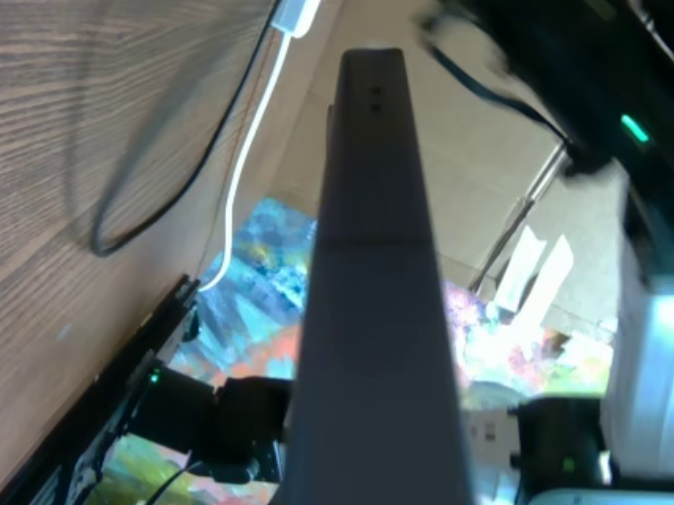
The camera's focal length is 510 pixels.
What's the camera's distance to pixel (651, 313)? approximately 28.0 centimetres
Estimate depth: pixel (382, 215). approximately 8.6 centimetres
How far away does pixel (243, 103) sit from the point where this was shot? approximately 48.6 centimetres
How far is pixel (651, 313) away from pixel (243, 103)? approximately 37.9 centimetres
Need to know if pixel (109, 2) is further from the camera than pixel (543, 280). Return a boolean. false
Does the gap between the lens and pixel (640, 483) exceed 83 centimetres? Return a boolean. false
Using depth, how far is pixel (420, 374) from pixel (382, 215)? approximately 3.3 centimetres
